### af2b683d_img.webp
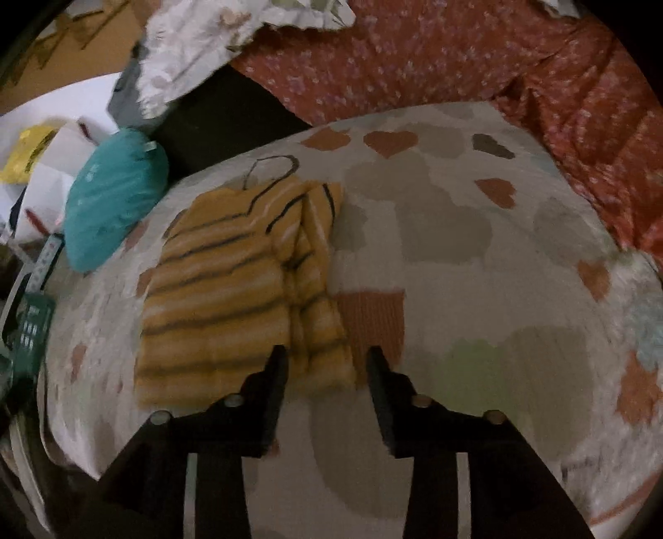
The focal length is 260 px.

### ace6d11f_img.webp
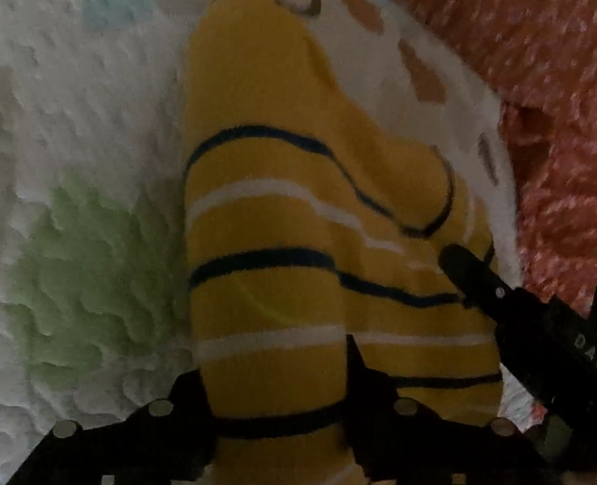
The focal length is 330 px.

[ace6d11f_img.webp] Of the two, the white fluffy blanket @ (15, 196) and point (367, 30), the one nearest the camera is the white fluffy blanket @ (15, 196).
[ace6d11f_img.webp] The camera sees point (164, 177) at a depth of 156 millimeters.
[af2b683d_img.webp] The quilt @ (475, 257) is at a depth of 230 millimeters.
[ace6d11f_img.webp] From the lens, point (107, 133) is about 142 millimeters away.
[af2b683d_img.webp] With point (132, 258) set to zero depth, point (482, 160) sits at -124 millimeters.
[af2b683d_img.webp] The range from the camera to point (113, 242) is 442 millimeters.
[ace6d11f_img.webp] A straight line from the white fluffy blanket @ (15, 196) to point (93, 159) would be 44 millimeters long.
